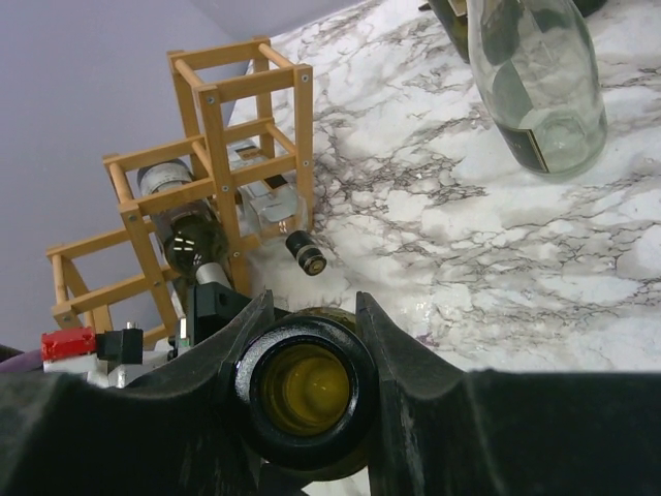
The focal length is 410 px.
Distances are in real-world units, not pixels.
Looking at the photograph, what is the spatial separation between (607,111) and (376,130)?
10.75 inches

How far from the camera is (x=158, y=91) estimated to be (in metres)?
0.749

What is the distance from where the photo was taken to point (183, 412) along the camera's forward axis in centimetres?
6.1

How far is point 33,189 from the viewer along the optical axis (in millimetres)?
617

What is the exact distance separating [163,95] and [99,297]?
44.3 cm

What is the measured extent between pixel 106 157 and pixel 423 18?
1.539ft

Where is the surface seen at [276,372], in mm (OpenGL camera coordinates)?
(-14, -31, -102)

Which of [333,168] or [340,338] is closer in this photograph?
[340,338]

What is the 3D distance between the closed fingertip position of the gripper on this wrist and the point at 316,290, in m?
0.400

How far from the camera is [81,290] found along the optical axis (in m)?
0.521

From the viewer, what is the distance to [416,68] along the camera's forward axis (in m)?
0.551

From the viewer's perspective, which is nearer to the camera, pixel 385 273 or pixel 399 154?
pixel 385 273

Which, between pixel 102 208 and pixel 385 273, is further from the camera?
pixel 102 208

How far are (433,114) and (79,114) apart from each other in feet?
1.850

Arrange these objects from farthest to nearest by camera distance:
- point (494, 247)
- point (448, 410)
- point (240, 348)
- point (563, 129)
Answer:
point (494, 247) > point (563, 129) > point (240, 348) > point (448, 410)

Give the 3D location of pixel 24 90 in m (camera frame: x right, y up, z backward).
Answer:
(-0.464, 0.240, -0.599)

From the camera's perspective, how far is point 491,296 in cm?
40.5

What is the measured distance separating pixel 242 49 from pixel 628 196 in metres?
0.445

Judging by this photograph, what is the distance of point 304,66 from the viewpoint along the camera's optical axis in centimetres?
42.9

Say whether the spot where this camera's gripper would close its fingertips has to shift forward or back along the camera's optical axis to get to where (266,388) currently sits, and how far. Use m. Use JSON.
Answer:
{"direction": "back", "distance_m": 0.050}

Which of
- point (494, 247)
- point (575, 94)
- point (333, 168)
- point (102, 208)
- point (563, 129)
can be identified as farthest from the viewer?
point (102, 208)

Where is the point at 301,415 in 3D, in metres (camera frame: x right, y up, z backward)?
(-0.008, -0.042, -0.102)

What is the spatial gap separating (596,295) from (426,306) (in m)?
0.161

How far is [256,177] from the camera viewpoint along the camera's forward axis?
487 mm

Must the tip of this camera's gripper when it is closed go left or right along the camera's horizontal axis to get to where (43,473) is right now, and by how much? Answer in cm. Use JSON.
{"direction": "left", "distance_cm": 2.2}

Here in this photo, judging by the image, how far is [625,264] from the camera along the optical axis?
1.128 ft

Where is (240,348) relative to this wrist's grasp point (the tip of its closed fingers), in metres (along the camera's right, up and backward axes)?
(-0.016, -0.004, 0.053)
